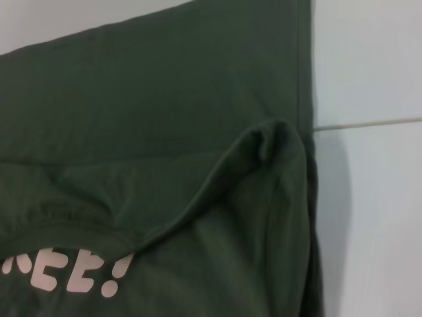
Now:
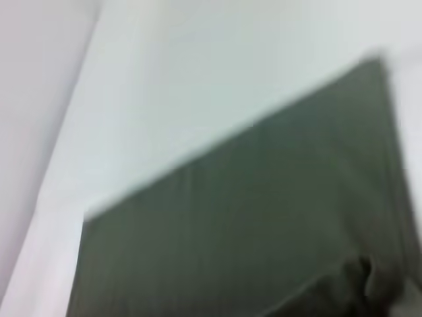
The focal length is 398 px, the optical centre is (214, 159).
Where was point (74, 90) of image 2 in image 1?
out of view
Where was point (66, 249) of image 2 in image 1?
out of view
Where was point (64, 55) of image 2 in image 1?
out of view
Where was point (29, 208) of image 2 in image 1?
out of view
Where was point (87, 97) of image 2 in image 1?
out of view
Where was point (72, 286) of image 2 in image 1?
out of view
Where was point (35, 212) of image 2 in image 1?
out of view
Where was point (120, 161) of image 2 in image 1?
out of view
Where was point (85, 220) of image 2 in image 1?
out of view
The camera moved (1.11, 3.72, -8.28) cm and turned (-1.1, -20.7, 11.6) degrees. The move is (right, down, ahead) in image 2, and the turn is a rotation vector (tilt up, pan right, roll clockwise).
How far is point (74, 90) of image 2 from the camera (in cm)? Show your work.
Same point in image 1: out of view, so can't triangulate
Depth by eye ≈ 102.4 cm
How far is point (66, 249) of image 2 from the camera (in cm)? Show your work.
Same point in image 1: out of view, so can't triangulate
Depth by eye ≈ 70.0 cm
